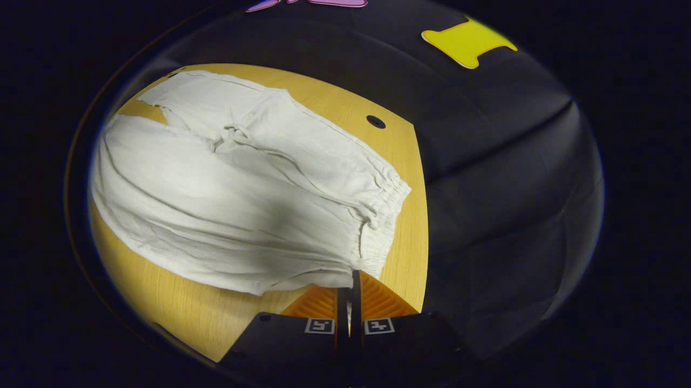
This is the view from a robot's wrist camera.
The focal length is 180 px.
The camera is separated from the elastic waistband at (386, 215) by 24.7 cm.
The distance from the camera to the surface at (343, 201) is 22.4 cm.
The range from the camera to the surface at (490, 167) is 38.0 cm.
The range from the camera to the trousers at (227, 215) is 14.4 cm.
